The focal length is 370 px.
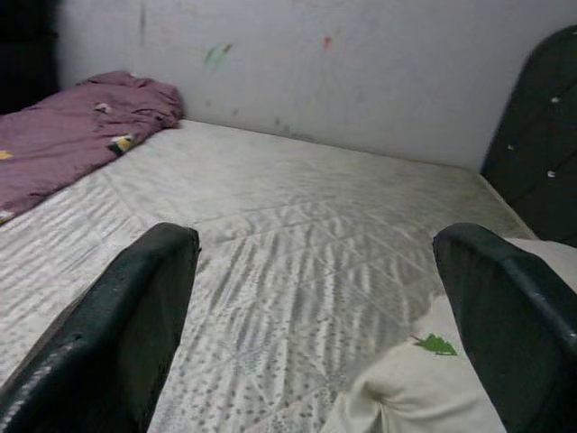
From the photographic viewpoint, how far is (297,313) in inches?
25.31

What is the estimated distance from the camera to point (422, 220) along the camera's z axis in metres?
1.028

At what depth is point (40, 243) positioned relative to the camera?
0.716 metres

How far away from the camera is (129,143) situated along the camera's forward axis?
1.182m

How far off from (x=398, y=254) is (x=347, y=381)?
0.395 metres

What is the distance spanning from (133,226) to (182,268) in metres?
0.784

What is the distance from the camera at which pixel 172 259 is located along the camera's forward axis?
0.080 meters

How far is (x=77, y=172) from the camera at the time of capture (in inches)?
38.40

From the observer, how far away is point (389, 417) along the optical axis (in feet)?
1.397

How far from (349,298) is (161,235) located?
65.0 cm

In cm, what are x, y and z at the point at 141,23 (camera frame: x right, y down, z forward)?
(-57.5, -74.1, 142.8)

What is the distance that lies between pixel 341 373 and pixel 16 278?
0.561 meters

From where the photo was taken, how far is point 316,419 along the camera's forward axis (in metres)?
0.480

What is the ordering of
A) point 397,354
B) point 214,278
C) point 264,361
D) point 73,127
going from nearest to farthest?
point 397,354 < point 264,361 < point 214,278 < point 73,127

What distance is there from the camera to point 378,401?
439mm

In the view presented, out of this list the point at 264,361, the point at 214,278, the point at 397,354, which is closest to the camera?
the point at 397,354

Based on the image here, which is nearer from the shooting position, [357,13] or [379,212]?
[379,212]

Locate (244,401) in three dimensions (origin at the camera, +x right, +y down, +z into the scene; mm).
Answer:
(-58, 250, 487)

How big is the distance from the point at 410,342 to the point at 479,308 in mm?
416

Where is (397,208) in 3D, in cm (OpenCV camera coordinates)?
(31.7, -1.3, 107.6)

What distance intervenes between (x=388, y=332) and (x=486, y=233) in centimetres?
59.6

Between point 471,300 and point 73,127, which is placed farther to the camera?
point 73,127

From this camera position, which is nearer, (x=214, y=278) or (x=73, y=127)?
(x=214, y=278)
